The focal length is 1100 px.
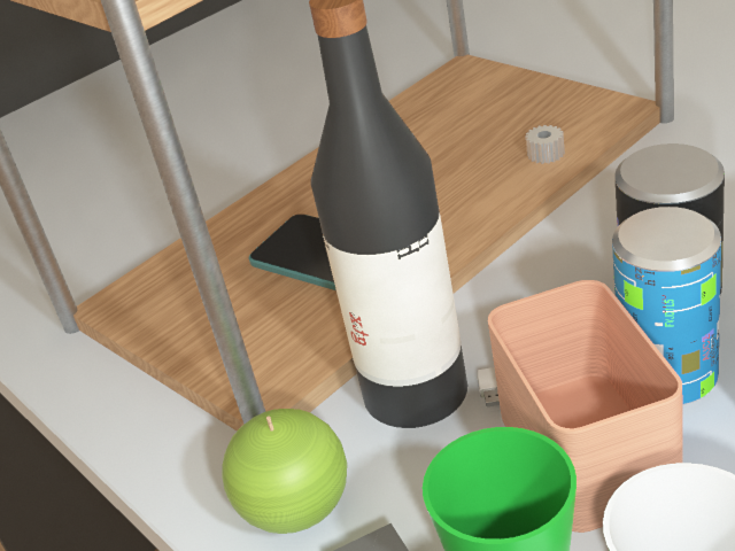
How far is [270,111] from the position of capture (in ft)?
3.863

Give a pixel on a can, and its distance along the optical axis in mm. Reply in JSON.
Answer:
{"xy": [673, 289], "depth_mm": 670}

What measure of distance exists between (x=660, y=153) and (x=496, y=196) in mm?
190

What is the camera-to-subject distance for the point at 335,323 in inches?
33.15

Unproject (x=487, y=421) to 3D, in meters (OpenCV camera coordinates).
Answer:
(0.082, 0.100, 0.753)

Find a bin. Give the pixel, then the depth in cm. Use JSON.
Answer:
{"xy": [587, 385], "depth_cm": 76.0}

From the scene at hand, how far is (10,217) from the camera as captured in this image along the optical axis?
1093 millimetres

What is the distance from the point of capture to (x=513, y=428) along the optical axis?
0.613 meters

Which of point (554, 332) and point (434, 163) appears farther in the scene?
point (434, 163)

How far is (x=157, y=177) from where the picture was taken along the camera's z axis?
110.6 cm

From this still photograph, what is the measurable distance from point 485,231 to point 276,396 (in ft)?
0.771

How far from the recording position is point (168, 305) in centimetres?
89.9

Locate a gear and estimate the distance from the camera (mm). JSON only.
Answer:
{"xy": [544, 144], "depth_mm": 959}

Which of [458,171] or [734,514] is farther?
[458,171]

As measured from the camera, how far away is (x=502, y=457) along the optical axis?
62.3 centimetres

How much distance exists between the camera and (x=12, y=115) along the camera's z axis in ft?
4.214

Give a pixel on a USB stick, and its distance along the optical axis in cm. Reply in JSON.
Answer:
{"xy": [488, 386], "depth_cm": 76.8}

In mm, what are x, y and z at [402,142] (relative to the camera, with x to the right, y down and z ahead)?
(21, -79, 653)

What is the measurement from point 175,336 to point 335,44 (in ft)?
1.093

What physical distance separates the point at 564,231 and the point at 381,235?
0.962 feet
